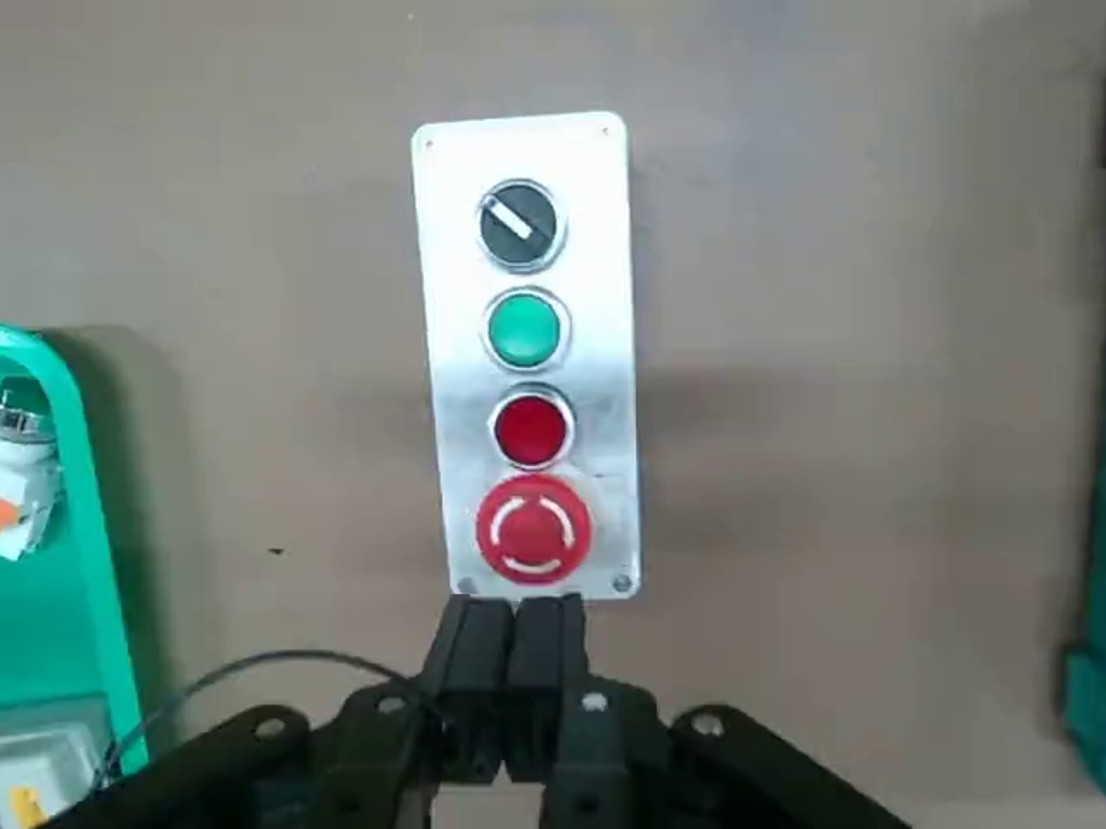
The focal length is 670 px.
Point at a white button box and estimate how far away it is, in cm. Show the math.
Location: (527, 346)
Edge pixels: (429, 365), (632, 353)
Apparent span = √((632 − 429)² + (365 − 353)²) = 203 px
True span ≈ 7.0 cm
Depth = focal length × true span / apparent span = 670 × 7.0 / 203 = 23.1 cm
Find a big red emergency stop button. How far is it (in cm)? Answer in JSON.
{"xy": [533, 531], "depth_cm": 22.0}
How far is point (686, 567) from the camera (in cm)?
31.3
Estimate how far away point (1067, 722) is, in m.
0.310
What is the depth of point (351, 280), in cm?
29.5
